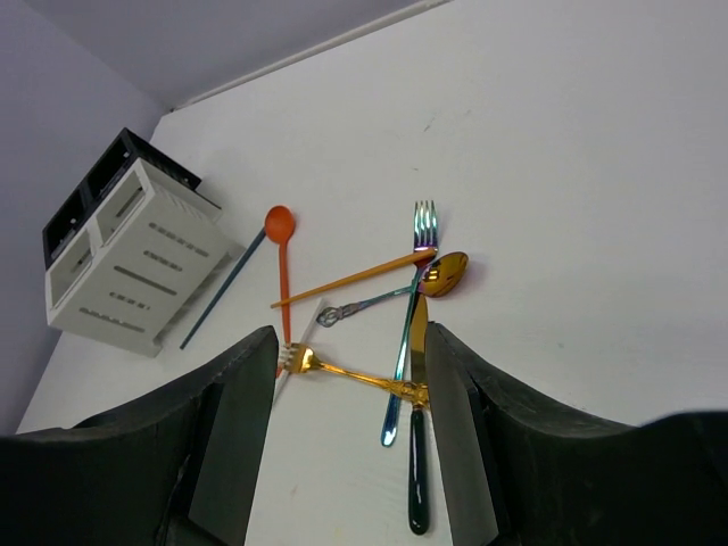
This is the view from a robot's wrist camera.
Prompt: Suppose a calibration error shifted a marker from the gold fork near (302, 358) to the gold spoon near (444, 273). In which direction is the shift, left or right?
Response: right

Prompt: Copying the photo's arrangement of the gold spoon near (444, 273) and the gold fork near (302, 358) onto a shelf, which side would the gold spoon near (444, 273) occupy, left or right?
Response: right

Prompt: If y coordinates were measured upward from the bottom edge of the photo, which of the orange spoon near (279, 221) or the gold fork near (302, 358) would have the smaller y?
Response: the gold fork

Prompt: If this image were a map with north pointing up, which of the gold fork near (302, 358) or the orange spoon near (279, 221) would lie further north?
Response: the orange spoon

